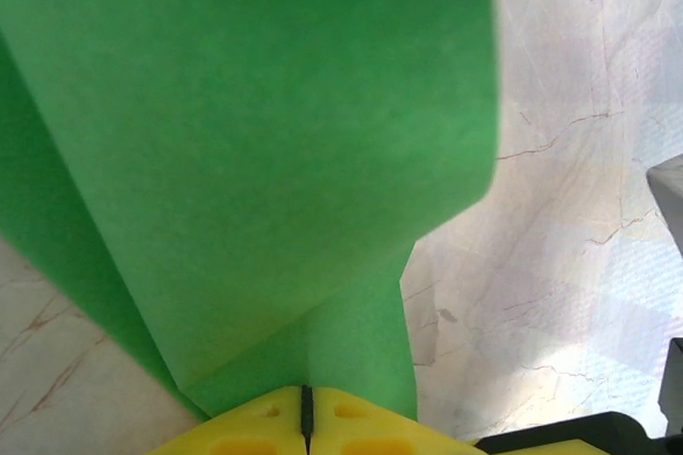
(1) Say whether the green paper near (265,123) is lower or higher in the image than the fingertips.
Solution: higher
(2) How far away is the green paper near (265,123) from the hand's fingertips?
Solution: roughly 0.058 meters
